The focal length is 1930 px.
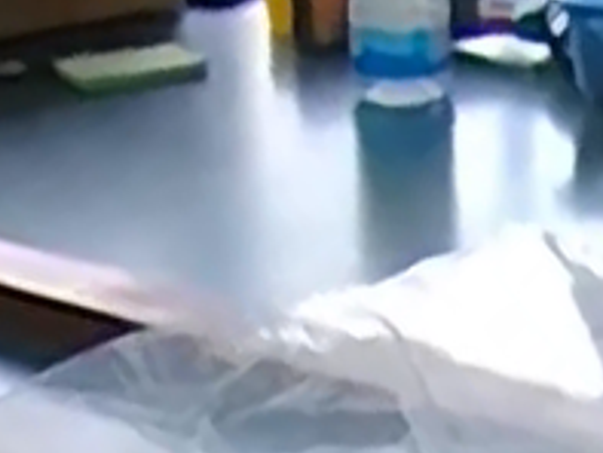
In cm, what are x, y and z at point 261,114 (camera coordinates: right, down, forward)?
(-2.7, -7.8, 134.1)

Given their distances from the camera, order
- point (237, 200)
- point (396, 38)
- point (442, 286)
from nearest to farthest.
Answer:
1. point (442, 286)
2. point (396, 38)
3. point (237, 200)

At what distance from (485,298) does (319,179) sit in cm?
40.5

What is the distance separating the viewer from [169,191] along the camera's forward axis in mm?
1329

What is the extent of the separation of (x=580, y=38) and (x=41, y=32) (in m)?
0.465

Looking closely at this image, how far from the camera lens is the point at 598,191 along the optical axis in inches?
48.59

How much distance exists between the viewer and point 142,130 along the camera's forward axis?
1.332 metres

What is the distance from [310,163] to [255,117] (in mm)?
53

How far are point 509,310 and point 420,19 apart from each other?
0.295m

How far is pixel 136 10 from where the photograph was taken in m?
1.541

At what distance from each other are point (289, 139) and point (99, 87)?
0.443 ft

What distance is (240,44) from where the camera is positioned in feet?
4.957

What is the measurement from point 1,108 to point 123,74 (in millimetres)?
86

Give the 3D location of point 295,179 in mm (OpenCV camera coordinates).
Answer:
(-4, -33, 1356)

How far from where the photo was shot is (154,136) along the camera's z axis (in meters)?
1.335

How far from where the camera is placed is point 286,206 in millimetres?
1363

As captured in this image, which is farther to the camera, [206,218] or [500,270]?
[206,218]

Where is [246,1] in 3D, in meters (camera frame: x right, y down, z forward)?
(-0.044, -0.180, 1.546)

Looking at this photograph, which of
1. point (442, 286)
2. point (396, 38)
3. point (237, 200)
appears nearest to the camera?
point (442, 286)

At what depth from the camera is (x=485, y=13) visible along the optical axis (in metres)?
1.408

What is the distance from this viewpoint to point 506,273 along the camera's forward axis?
98.4 cm

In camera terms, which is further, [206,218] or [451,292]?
[206,218]

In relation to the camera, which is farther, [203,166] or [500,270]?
[203,166]
